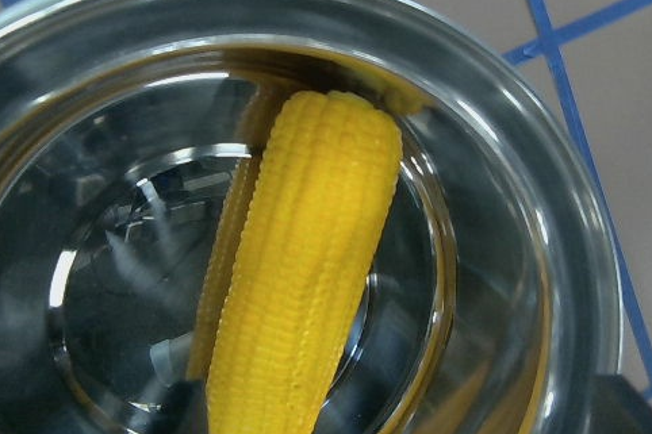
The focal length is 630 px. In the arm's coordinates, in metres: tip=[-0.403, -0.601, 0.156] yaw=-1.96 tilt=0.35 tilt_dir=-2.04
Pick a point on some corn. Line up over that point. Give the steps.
Corn: at (323, 191)
Going straight down, the gripper lands at: (319, 311)
Offset right in the image ~ 0.002 m
Offset up in the image ~ 0.042 m
Image right, in the arm's axes = (cos(yaw), sin(yaw)) = (cos(-1.96), sin(-1.96)) = (-0.379, -0.925)
Image up, in the arm's axes = (-sin(yaw), cos(yaw)) = (0.925, -0.379)
Move = offset right * image right + offset up * image up = 0.002 * (-0.379, -0.925) + 0.042 * (0.925, -0.379) = (0.038, -0.018) m
Goal = tip + move = (-0.403, -0.601) + (0.038, -0.018) = (-0.365, -0.619) m
Distance to move = sqrt(0.038**2 + (-0.018)**2) = 0.042 m
Already lined up (within 0.02 m)? 0.042 >= 0.02, so no
